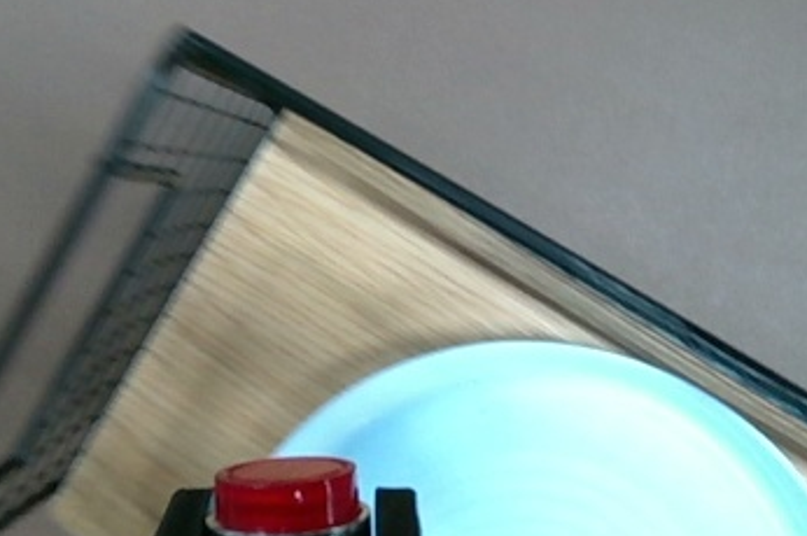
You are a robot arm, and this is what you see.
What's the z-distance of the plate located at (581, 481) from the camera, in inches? 10.4 inches
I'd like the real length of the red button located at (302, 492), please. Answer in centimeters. 2.2 centimeters
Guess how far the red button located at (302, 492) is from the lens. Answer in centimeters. 13.5 centimeters
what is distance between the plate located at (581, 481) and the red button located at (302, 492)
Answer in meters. 0.154 meters
